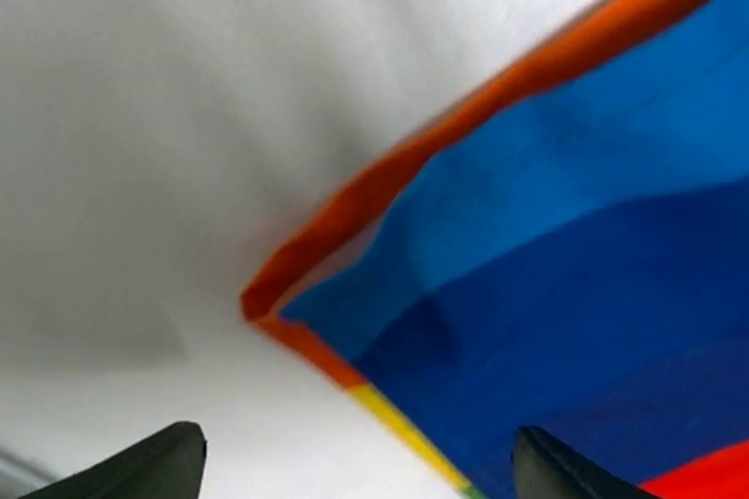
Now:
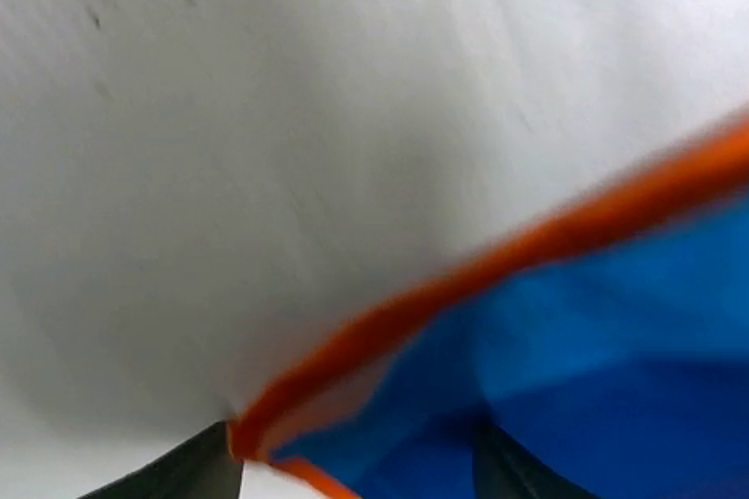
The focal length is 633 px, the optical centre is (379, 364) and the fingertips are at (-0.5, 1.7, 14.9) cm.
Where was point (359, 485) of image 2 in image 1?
[362, 362]
